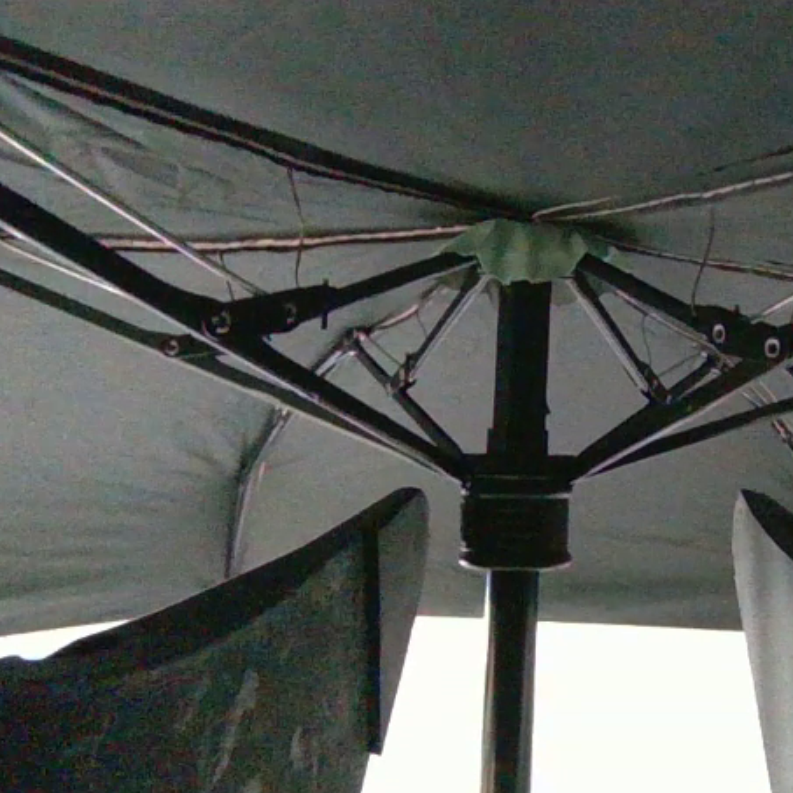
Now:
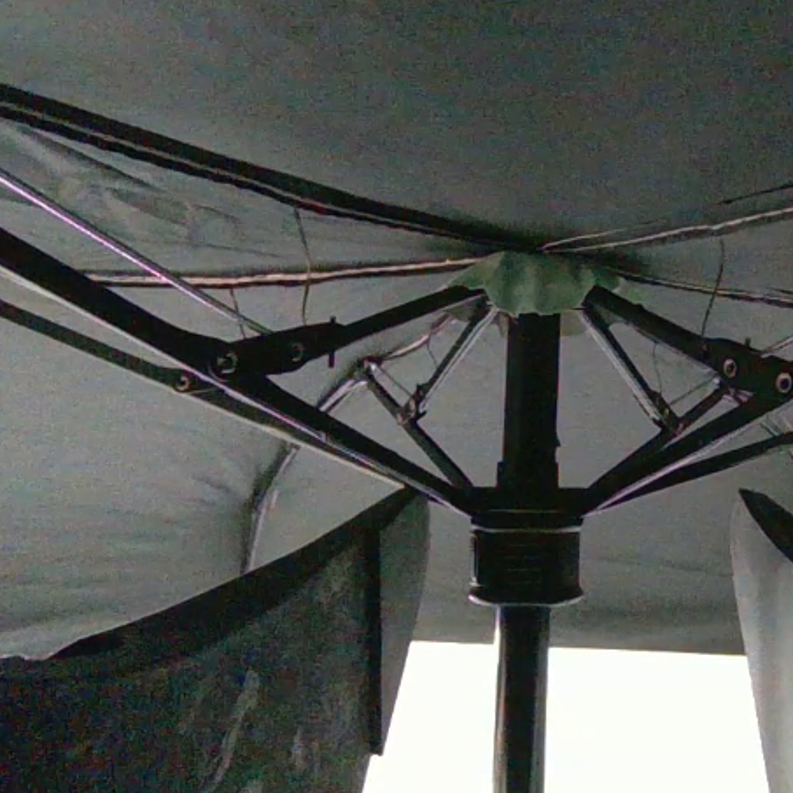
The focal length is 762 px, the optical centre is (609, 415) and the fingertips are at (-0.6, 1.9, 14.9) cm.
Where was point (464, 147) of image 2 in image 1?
[456, 108]
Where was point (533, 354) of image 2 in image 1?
[523, 322]
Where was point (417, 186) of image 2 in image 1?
[408, 149]
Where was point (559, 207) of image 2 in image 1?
[551, 173]
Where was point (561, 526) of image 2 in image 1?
[551, 493]
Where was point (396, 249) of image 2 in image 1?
[387, 215]
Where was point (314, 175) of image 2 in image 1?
[306, 136]
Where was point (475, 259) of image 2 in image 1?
[466, 227]
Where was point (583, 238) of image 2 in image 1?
[574, 206]
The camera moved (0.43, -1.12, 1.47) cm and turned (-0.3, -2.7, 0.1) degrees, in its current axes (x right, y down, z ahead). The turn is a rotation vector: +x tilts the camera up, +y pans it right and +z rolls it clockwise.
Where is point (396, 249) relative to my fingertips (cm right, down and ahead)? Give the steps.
Match in image 1: (387, 215)
Lens distortion: small
Without the rotation = (387, 215) rotated by (0.3, 2.7, -0.1) degrees = (425, 214)
Parallax in y = 214 - 249 = -35 px
Pixels from centre = 214 - 415 = -201 px
Depth = (focal length * move down - pixels from centre * move ahead) / parallax = (762 * (-1.12) - (-201) * 1.47) / (-35) = (-853.44 - (-295.47)) / (-35) = -557.97 / (-35) = 15.9 cm
Right of the camera = (x - centre x) * depth / focal length = (396 - 609) * 15.9 / 762 = -4.4 cm
Down from the camera = (y - centre y) * depth / focal length = (249 - 415) * 15.9 / 762 = -3.5 cm
From the fingertips = (right, down, depth) - fingertips = (-4.4, -3.5, 15.9) - (-0.6, 1.9, 14.9) = (-3.8, -5.4, 1.0) cm
If I closed now, would that point be between the fingertips? no
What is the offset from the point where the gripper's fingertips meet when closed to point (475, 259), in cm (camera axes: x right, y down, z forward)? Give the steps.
Match in image 1: (466, 227)
Lens distortion: small
Without the rotation = (466, 227) rotated by (0.3, 2.7, -0.1) degrees = (502, 224)
Parallax in y = 224 - 259 = -35 px
Pixels from centre = 224 - 415 = -191 px
Depth = (focal length * move down - pixels from centre * move ahead) / parallax = (762 * (-1.12) - (-191) * 1.47) / (-35) = (-853.44 - (-280.77)) / (-35) = -572.67 / (-35) = 16.4 cm
Right of the camera = (x - centre x) * depth / focal length = (475 - 609) * 16.4 / 762 = -2.9 cm
Down from the camera = (y - centre y) * depth / focal length = (259 - 415) * 16.4 / 762 = -3.4 cm
From the fingertips = (right, down, depth) - fingertips = (-2.9, -3.4, 16.4) - (-0.6, 1.9, 14.9) = (-2.3, -5.3, 1.5) cm
If I closed now, would that point be between the fingertips? no
